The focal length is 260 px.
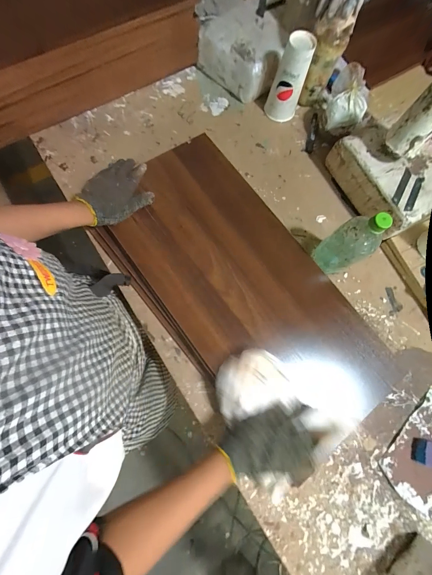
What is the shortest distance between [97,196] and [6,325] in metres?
0.394

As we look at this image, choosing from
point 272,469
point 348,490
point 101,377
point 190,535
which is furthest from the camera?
point 190,535

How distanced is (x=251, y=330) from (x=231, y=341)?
0.047 m

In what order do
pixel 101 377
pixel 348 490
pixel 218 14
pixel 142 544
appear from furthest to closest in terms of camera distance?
pixel 218 14 > pixel 348 490 > pixel 142 544 > pixel 101 377

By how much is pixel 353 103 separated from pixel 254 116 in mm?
237

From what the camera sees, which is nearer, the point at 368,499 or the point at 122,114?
the point at 368,499

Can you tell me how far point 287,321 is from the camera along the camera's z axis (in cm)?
55.1

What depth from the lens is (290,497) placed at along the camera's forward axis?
1.619ft

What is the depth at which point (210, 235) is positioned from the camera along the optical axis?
22.39 inches

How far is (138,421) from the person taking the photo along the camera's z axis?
17.88 inches

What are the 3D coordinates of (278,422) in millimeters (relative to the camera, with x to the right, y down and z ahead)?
(110, 237, 455)

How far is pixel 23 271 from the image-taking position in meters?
0.241

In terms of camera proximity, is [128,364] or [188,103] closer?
[128,364]

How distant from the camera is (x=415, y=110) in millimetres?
487

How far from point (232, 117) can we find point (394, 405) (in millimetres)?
797

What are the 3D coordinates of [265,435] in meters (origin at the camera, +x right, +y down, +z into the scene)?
(0.084, 0.249, 0.437)

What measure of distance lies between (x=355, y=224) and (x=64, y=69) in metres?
0.635

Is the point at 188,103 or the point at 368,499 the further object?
the point at 188,103

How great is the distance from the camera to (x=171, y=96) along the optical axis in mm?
697

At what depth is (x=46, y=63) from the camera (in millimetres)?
505

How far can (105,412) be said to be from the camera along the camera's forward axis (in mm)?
269

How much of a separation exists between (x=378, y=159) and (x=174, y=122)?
19.83 inches

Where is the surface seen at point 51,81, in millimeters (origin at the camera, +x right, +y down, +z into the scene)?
(-333, -418, 525)
